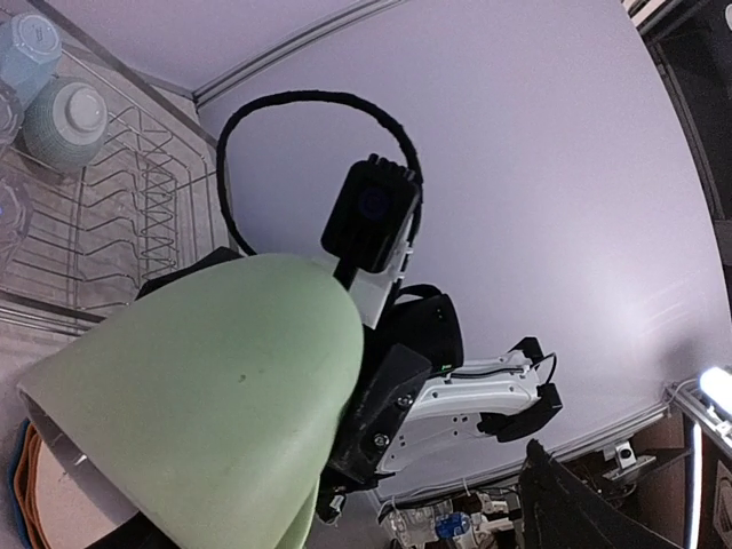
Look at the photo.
**Could you estimate how far the surface at (313,46) is from the camera? Answer in a sentence.**
Its depth is about 749 millimetres.

**Camera distance of the surface at (450,102)? Answer in a sentence.**
I'd estimate 717 millimetres.

**How far away does the surface at (166,412) sit from the point where this was shot? Tell me briefly.**
Looks like 69 millimetres.

**Using depth, how far is the surface at (509,487) from the surface at (188,29)? Tell me briefly.**
Best guess: 1123 millimetres.

**closer one? the surface at (188,29) / the surface at (555,281)
Answer in a sentence.**
It looks like the surface at (188,29) is nearer.

